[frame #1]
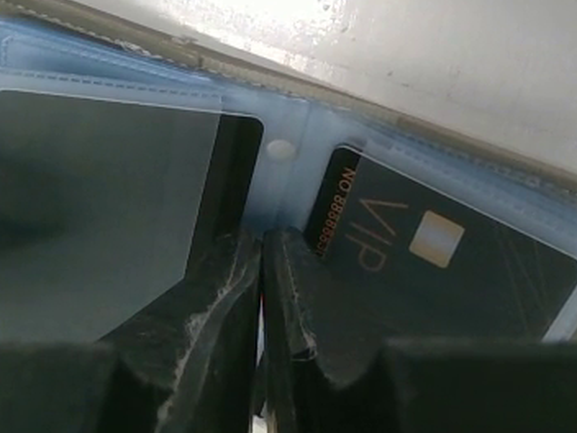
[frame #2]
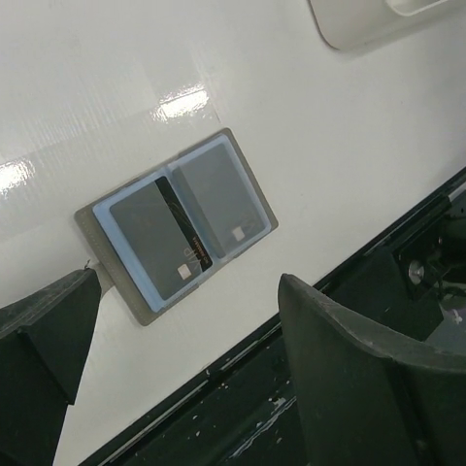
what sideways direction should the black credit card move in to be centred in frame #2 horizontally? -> right
